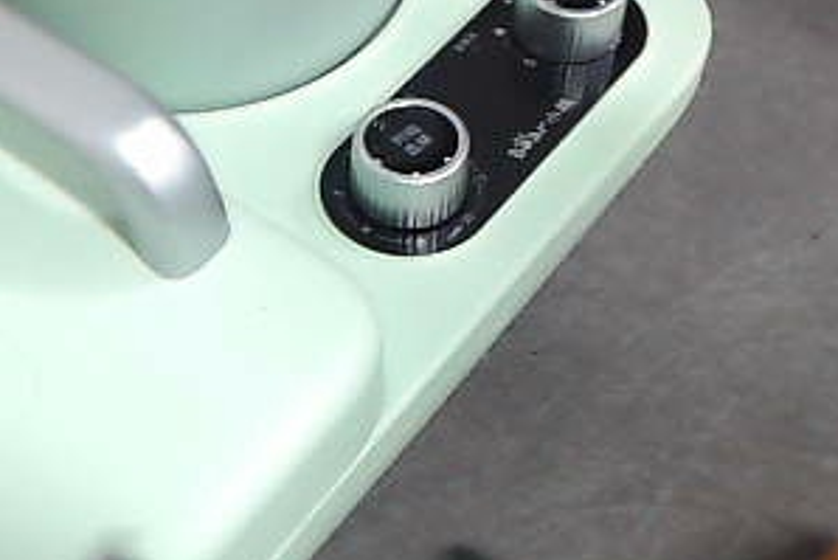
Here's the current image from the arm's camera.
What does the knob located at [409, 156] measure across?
around 3.2 cm
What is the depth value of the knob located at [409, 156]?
around 35.8 cm
